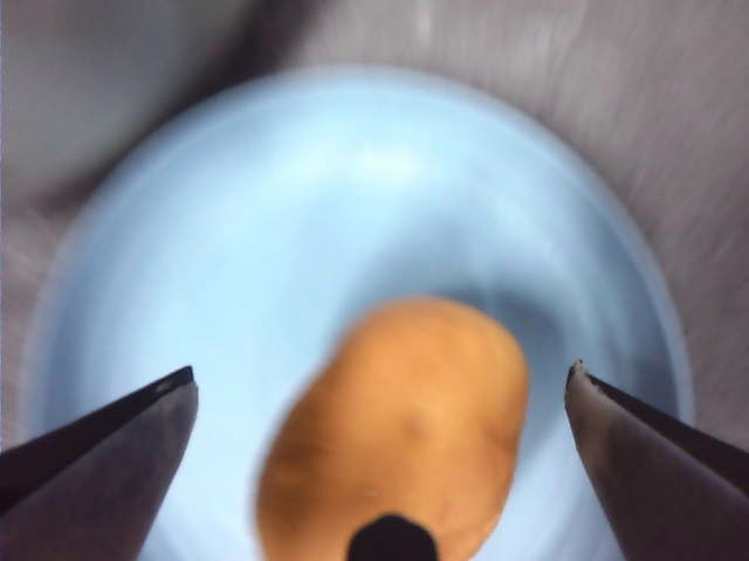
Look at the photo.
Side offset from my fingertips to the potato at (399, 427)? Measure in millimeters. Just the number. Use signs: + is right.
+4
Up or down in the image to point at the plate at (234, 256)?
up
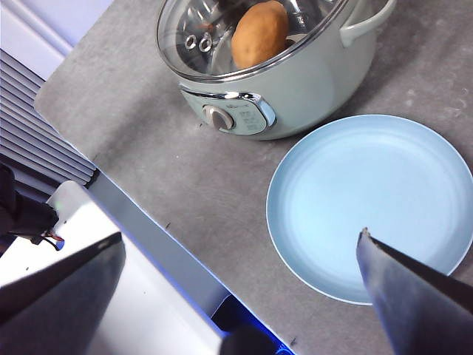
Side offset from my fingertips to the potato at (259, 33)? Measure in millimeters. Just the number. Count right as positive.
+20
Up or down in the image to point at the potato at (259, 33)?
up
